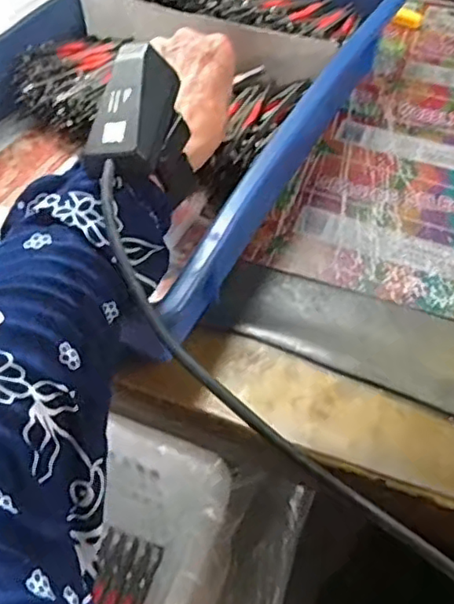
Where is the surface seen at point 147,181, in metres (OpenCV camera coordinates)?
(-0.041, -0.063, 0.308)

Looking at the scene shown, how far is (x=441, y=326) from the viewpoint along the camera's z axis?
412 millimetres

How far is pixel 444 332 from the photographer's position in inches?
16.14

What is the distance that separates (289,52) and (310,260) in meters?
0.190

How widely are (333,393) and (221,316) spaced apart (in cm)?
8.3

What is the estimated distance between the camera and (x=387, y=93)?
0.564 m

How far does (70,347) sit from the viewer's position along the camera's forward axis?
25.5 centimetres

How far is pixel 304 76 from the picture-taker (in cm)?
51.0

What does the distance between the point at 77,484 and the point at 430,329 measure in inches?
9.73

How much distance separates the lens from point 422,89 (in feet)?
1.866

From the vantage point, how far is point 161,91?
0.293 m

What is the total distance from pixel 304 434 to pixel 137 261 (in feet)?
0.475

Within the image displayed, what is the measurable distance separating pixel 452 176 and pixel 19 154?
0.358 meters

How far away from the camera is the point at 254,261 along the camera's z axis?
441 mm

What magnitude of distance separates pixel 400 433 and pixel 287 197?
19.7 centimetres

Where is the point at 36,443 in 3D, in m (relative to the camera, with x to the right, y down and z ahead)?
(-0.071, 0.050, 0.236)

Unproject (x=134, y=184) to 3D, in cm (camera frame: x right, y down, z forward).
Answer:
(-4.7, -6.1, 30.4)

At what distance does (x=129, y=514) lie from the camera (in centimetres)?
68.0
